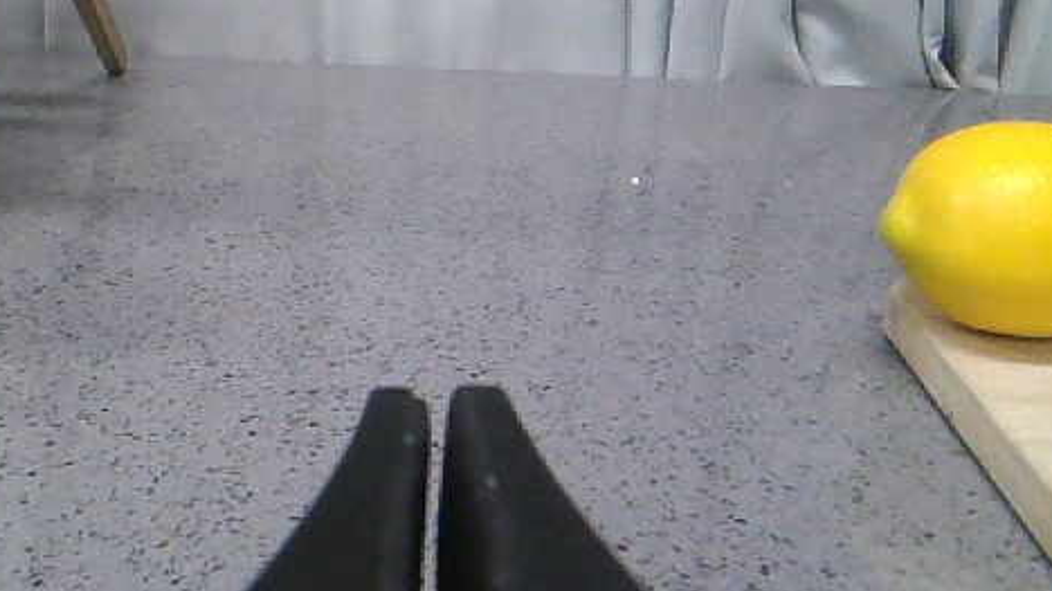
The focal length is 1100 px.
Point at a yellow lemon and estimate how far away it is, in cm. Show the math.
Pixel: (1019, 223)
Edge pixels: (1018, 122), (1018, 335)
Size in the image = 335 - 122 = 213 px
Physical size ~ 6.3 cm
Depth = focal length * physical size / size in the image = 1100 * 6.3 / 213 = 32.5 cm
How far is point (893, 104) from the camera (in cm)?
66.9
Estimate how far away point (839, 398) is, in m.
0.339
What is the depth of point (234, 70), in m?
0.695
